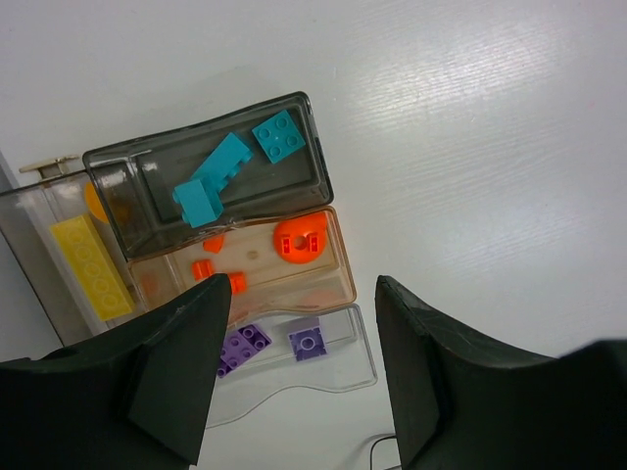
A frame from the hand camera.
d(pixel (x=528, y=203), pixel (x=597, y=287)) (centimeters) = 12.2
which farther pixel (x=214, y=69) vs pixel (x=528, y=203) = pixel (x=528, y=203)
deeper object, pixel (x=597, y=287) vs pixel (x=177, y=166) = pixel (x=597, y=287)
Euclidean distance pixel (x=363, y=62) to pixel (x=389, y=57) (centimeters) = 2.1
